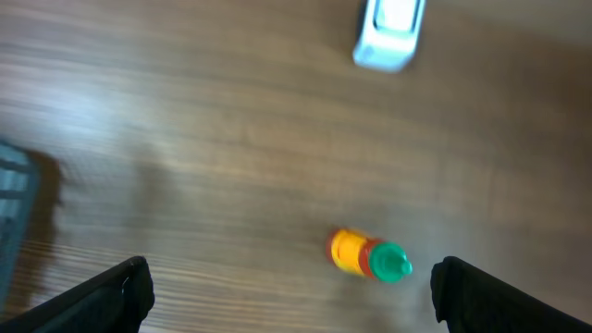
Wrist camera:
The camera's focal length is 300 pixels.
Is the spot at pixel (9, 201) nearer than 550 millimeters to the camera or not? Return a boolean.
True
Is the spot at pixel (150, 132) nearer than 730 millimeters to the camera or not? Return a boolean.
True
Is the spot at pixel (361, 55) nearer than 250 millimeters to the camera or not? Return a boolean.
False
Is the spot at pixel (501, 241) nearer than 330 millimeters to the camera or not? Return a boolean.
False
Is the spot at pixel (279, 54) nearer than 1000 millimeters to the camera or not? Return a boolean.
True
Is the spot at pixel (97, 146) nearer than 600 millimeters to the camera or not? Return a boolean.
True
